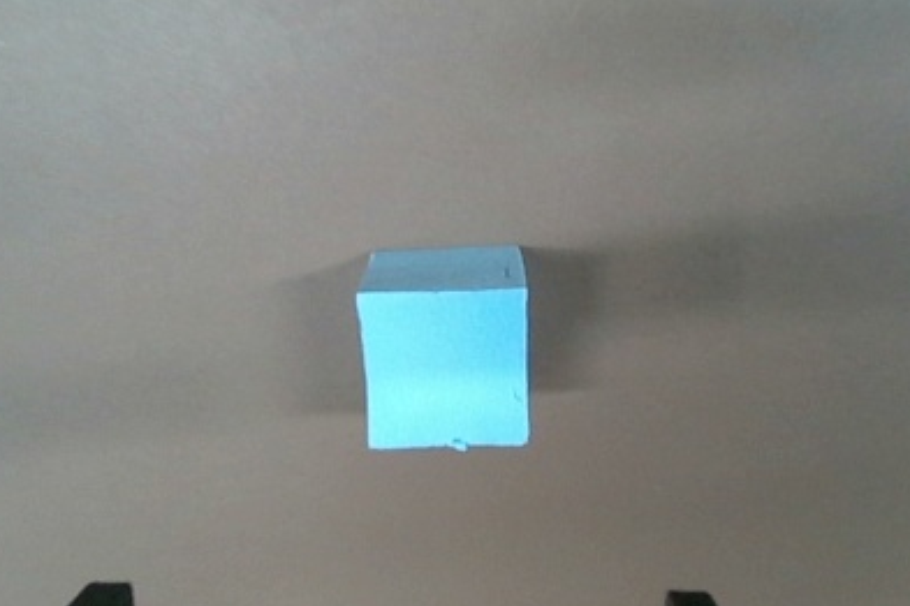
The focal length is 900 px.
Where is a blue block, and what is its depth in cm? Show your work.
Location: (445, 348)
Opposite edges: (361, 352), (528, 346)
Span in the image = sqrt((528 - 361)^2 + (352 - 346)^2) = 167 px
Actual span ≈ 5.9 cm
Depth = focal length * actual span / span in the image = 900 * 5.9 / 167 = 31.8 cm
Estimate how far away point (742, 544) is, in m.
0.401
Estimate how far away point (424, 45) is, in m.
0.342
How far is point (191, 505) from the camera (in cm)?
40.1
